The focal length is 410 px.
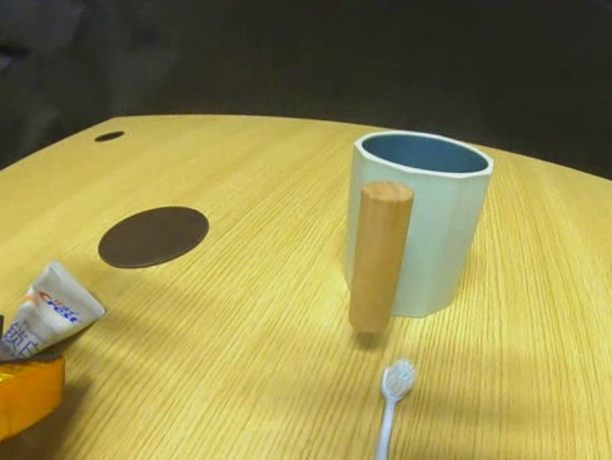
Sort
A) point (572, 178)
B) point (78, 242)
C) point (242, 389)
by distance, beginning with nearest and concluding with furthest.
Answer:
point (242, 389) < point (78, 242) < point (572, 178)

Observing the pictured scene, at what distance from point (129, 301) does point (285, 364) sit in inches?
4.50

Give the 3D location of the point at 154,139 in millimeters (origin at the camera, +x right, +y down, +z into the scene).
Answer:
(-217, -154, 537)

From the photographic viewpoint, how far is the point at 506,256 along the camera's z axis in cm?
27.5

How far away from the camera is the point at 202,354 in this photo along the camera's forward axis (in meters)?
0.195

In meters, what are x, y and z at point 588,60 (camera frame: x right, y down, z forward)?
(0.330, -0.270, 0.372)

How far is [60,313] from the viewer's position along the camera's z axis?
19.6 cm

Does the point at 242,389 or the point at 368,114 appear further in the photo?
the point at 368,114

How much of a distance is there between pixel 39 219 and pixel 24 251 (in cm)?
6.3

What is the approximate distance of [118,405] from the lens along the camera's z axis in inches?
6.48

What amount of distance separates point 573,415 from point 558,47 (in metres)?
0.474

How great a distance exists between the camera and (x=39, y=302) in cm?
18.6

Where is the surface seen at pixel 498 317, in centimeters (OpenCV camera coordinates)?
(11.5, 5.6, 21.5)

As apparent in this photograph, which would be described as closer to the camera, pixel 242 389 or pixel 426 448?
pixel 426 448

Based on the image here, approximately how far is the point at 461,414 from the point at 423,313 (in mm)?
72

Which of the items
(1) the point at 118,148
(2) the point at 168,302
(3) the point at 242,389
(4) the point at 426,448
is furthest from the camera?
(1) the point at 118,148

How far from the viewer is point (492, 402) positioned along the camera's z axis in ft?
0.528

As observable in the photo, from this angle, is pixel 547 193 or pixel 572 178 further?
pixel 572 178

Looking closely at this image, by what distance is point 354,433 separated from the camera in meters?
0.151

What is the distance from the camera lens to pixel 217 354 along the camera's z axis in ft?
0.639

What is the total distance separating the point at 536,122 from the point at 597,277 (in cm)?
30.5

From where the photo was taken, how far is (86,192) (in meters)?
0.392

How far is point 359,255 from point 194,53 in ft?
1.860
